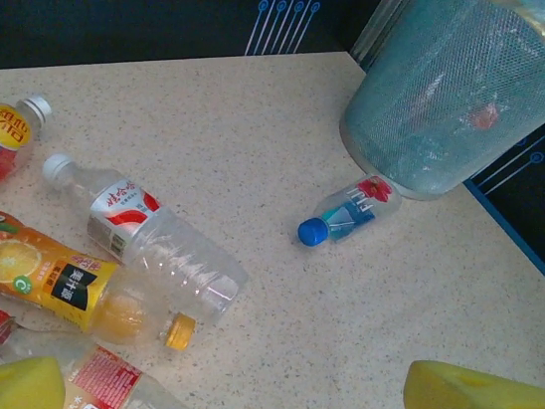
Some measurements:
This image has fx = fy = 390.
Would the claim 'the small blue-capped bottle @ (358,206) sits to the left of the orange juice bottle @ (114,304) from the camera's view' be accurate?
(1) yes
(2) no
2
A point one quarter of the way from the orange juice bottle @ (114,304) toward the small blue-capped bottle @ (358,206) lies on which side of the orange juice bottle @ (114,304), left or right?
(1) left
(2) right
2
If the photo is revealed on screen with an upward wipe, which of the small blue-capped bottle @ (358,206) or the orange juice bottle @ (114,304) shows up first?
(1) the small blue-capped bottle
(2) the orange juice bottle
2
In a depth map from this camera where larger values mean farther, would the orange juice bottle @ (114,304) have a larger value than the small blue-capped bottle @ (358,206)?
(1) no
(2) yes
1
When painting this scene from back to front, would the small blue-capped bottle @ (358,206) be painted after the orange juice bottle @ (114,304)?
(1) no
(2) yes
1
